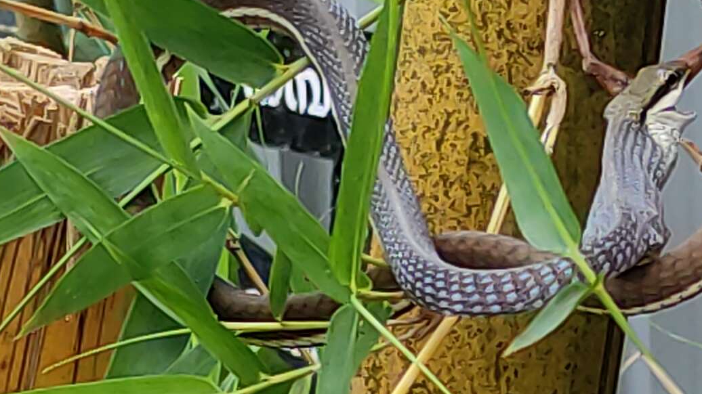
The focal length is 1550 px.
1. Check which of the bamboo leaf blade at <521, 158> and the slender stick at <532, 108> is farther from the camera.
A: the bamboo leaf blade
B: the slender stick
B
2. Check which of the spot at <464, 215> and the narrow green leaf at <369, 117> is farther from the camera.
A: the narrow green leaf at <369, 117>
B: the spot at <464, 215>
B
3. What's the z-distance of the spot at <388, 32> from the camera?
A: 55.9 cm
B: 84.5 cm
A
4. I want to know how far the spot at <628, 33> is from the camera.
A: 77.9 cm
B: 157.9 cm
A
